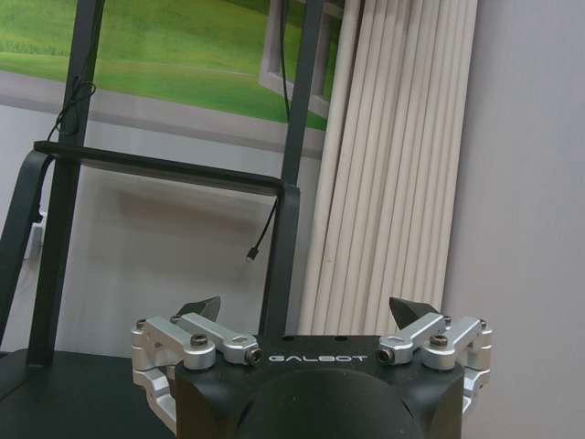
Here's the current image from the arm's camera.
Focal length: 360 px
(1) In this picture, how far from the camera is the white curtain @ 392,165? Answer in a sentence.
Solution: From where the picture was taken, the white curtain @ 392,165 is about 91.8 centimetres away.
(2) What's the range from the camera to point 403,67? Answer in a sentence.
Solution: The camera is separated from point 403,67 by 91.9 centimetres.
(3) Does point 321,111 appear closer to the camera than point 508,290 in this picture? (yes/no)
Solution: No.
